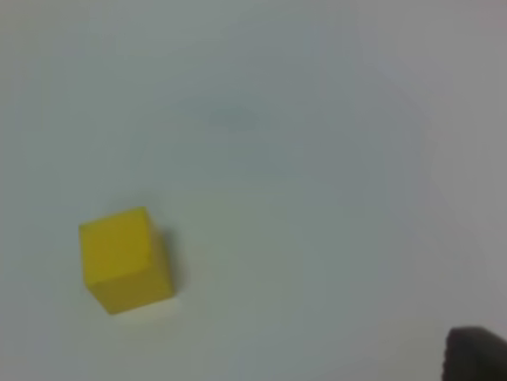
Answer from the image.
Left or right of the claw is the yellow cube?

left

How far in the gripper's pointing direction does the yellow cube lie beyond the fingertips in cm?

24.6

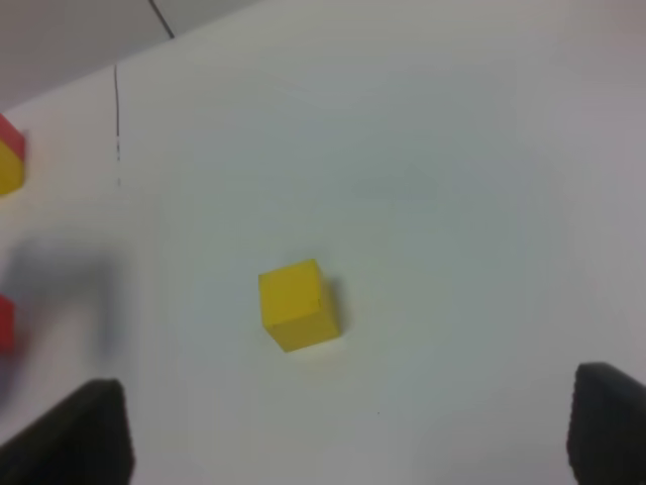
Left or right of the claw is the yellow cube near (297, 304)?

left

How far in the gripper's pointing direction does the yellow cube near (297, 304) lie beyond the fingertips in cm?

24.6

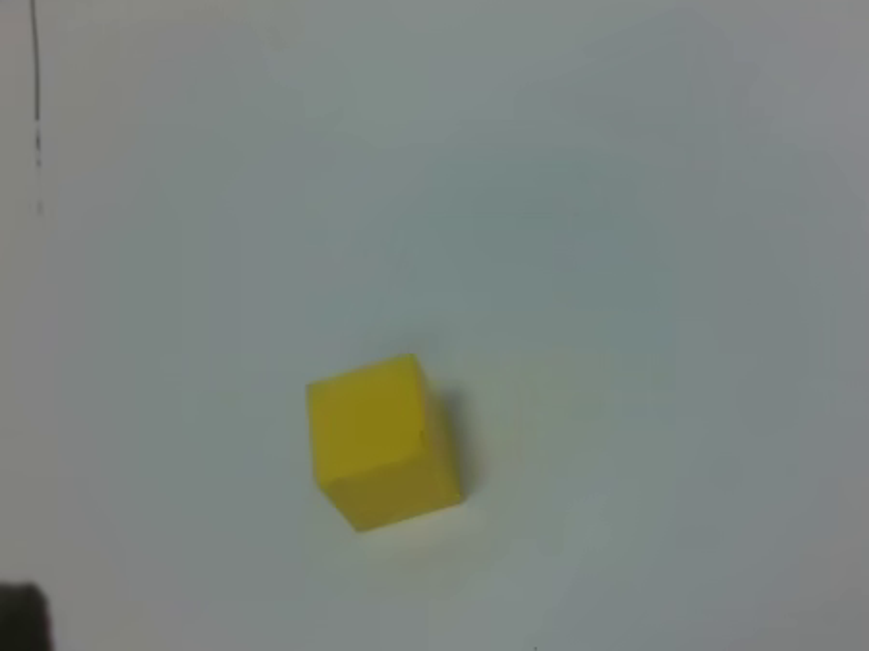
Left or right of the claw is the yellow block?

left

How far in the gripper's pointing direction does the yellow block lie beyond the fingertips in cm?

24.5

